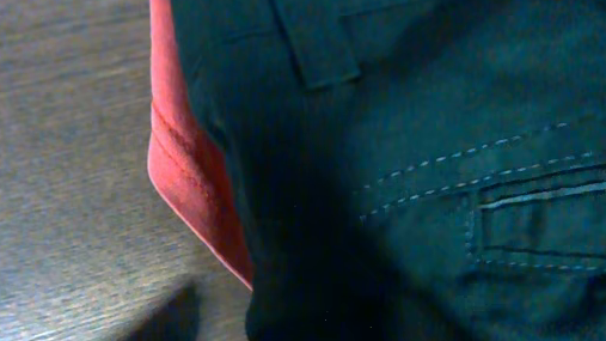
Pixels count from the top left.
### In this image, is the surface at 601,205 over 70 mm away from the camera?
yes

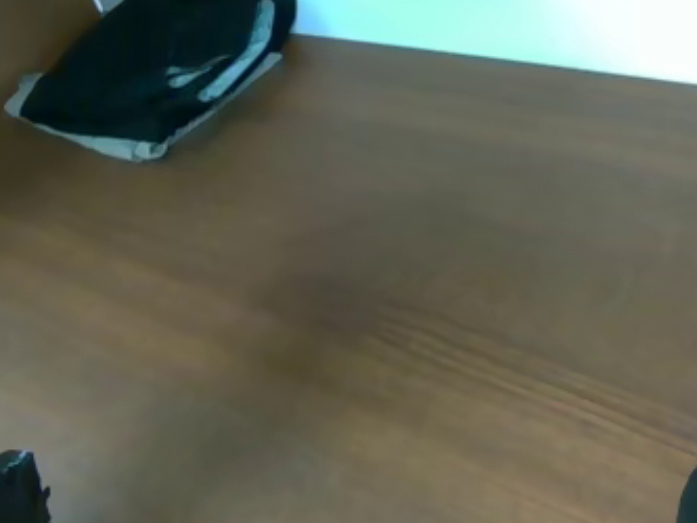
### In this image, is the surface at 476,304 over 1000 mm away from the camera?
no

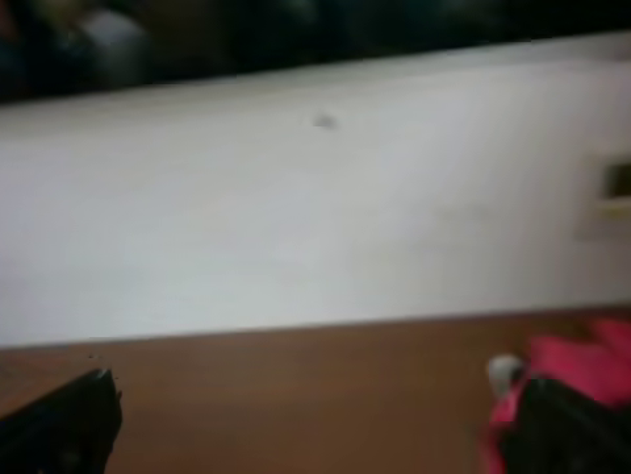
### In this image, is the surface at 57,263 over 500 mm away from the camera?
yes

